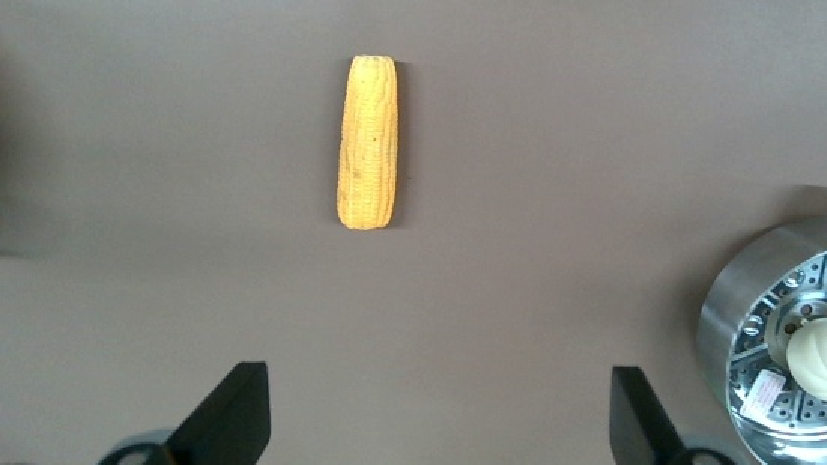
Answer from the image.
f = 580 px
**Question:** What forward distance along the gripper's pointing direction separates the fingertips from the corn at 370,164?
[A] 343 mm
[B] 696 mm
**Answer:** A

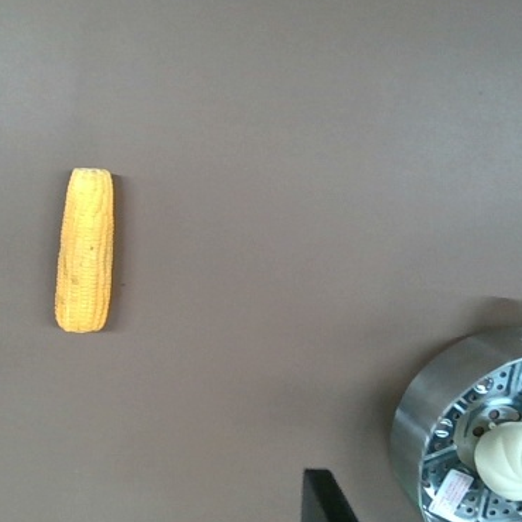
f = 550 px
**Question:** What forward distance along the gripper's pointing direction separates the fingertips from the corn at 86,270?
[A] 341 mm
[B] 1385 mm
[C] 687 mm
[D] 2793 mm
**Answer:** A

